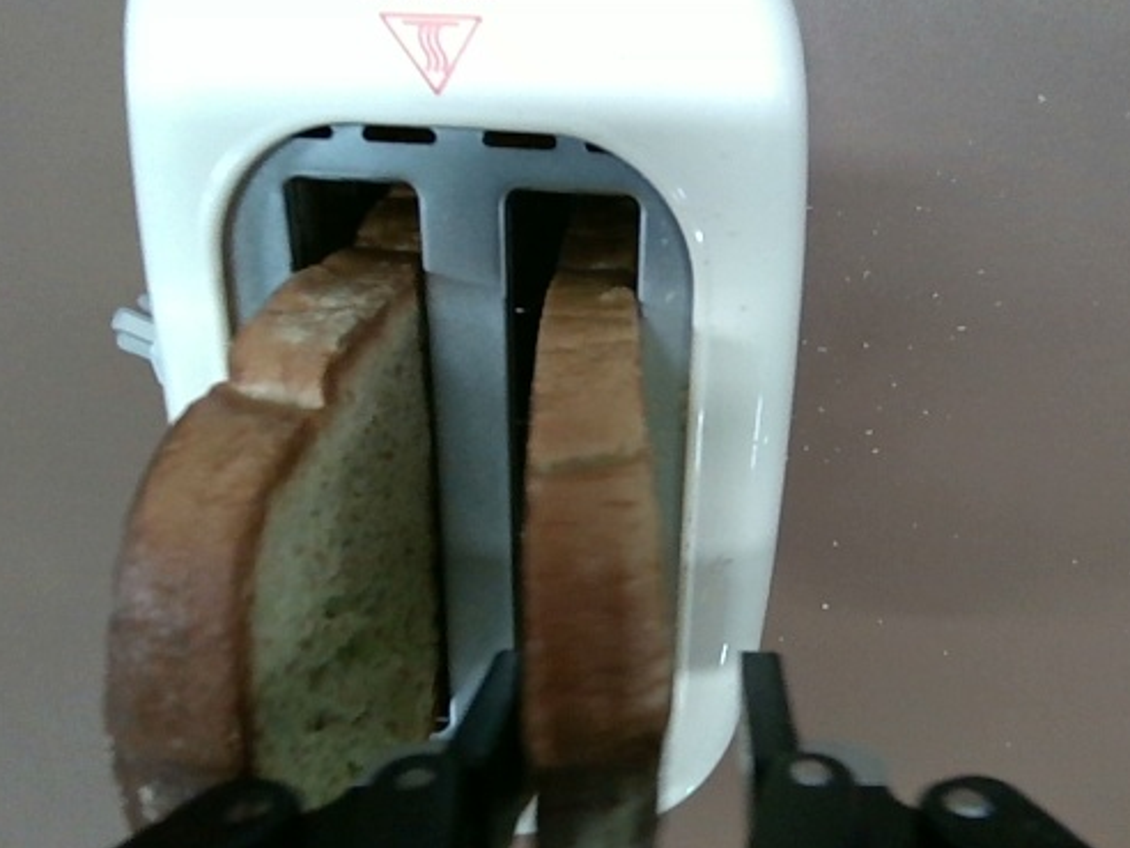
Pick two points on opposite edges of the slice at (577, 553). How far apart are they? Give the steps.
Physical size ≈ 1.9 cm
Edges: (522, 554), (660, 552)
Size in pixels = √((660 − 522)² + (554 − 552)²) = 138 px
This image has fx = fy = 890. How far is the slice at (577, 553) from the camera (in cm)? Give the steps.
Depth = focal length × physical size / size in pixels = 890 × 1.9 / 138 = 12.3 cm
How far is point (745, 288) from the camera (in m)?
0.16
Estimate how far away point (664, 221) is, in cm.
16.3
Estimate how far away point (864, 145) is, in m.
0.31
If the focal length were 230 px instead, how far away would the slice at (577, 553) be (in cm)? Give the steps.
Depth = focal length × physical size / size in pixels = 230 × 1.9 / 138 = 3.2 cm
